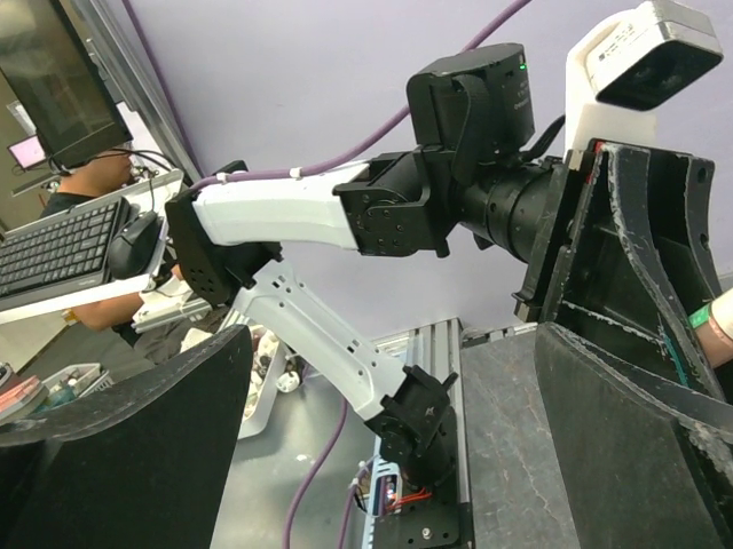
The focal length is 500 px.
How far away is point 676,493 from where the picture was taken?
2.80 inches

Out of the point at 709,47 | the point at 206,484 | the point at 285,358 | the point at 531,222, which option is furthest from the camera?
the point at 285,358

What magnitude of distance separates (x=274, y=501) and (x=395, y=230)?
501mm

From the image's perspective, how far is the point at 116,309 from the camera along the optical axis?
4.789 feet

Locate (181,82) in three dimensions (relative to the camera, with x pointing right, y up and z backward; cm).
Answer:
(-25.7, 26.9, -70.9)

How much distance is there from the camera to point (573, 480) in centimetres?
11.3

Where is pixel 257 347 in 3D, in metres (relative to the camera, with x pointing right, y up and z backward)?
(-0.213, -0.143, -0.992)

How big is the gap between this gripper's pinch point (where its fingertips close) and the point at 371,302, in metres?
0.713

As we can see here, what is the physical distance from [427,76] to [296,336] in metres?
0.322

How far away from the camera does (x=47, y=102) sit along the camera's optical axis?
68.1cm

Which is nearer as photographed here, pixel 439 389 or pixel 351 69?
pixel 439 389

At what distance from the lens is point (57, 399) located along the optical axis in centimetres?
261.9

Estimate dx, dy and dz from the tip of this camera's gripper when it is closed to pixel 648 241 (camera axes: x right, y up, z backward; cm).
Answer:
(11.5, 3.2, -5.9)

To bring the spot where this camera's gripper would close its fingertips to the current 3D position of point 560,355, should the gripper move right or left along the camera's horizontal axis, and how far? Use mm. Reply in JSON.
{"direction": "right", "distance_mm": 41}

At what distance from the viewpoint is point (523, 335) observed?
752 millimetres

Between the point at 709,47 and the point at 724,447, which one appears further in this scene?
the point at 709,47

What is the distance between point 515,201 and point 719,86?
1.821ft

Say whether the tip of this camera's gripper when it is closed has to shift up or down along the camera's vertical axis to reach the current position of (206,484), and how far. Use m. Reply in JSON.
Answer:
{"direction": "down", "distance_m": 0.031}

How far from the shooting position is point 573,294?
0.231 metres

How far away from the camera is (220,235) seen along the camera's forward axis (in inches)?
18.65

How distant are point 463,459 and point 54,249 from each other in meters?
0.683

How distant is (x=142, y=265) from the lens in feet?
2.232

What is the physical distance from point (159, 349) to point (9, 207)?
12.569ft

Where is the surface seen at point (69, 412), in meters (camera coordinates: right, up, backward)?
(-0.049, -0.023, -0.085)

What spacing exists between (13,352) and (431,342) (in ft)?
13.815

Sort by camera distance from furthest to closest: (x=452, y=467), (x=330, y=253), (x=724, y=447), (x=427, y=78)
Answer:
(x=330, y=253), (x=452, y=467), (x=427, y=78), (x=724, y=447)

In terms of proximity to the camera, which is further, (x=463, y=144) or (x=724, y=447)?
(x=463, y=144)
